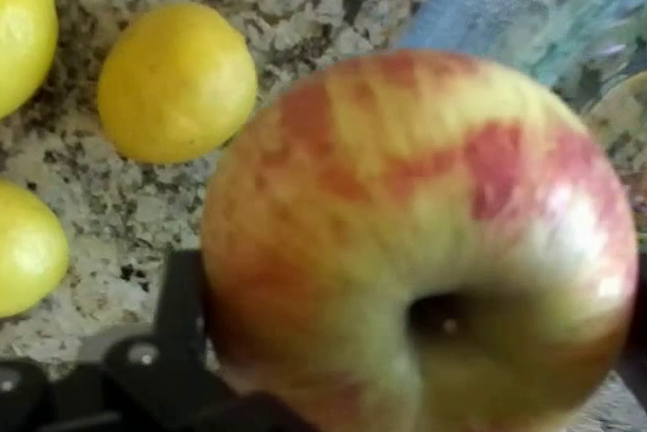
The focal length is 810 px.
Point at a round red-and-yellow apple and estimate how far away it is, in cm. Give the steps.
Position in the image: (419, 239)
Opposite edges: (205, 263), (636, 251)
Span in the image = √((636 - 205)² + (263 - 251)²) = 431 px
True span ≈ 7.6 cm
Depth = focal length · true span / span in the image = 810 · 7.6 / 431 = 14.3 cm
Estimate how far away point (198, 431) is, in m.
0.09
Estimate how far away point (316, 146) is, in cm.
13.4
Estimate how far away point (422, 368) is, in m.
0.15
